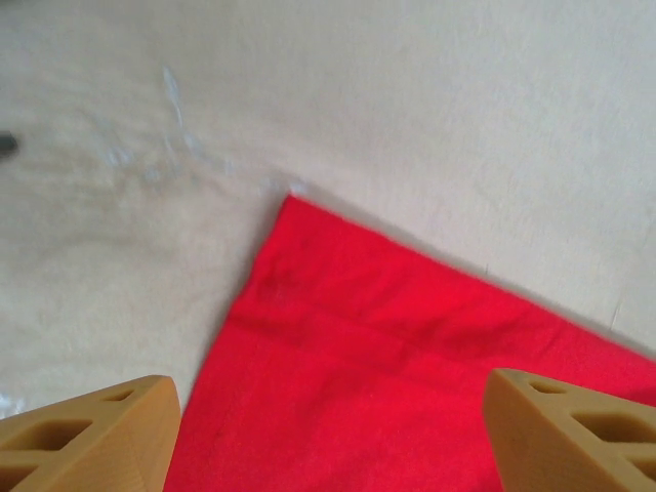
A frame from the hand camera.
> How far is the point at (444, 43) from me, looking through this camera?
0.148 meters
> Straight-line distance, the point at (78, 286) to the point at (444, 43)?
0.150 meters
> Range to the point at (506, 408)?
0.083 meters
